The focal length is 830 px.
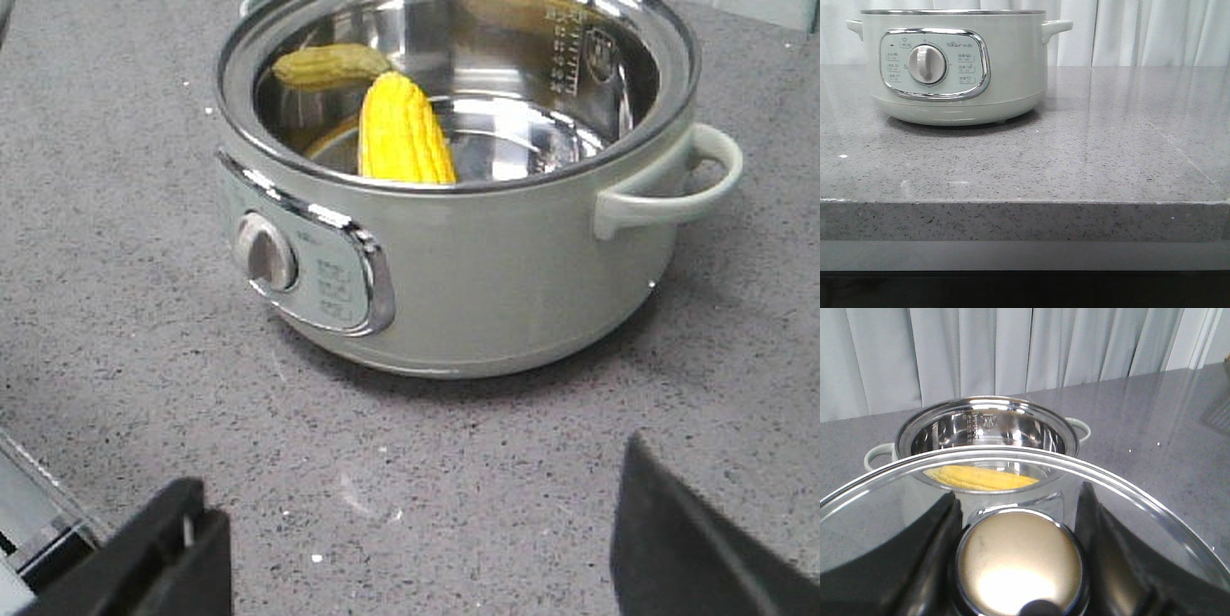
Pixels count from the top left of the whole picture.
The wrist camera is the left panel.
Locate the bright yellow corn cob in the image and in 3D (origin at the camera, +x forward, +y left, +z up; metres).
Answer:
(408, 129), at (0.443, 0.001, 0.095)

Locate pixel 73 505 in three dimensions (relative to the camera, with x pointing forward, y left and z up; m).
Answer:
(0.400, 0.162, -0.095)

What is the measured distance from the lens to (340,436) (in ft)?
1.369

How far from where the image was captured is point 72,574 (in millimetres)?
87

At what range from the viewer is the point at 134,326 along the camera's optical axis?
480mm

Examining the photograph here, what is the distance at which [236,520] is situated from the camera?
38.6 centimetres

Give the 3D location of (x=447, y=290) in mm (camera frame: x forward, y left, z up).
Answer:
(367, -17, 7)

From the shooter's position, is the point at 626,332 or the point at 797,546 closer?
the point at 797,546

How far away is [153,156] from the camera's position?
0.604m

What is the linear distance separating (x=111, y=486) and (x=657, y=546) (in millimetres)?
354

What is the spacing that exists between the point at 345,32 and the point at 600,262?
0.217 metres

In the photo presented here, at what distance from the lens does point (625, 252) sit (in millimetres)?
382

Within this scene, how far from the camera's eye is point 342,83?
0.494 meters

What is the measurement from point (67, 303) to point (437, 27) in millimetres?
278

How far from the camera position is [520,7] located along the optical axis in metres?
0.487

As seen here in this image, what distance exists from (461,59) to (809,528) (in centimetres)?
32.3

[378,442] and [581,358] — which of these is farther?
[581,358]

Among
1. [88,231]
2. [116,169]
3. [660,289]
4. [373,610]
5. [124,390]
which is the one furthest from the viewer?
[116,169]
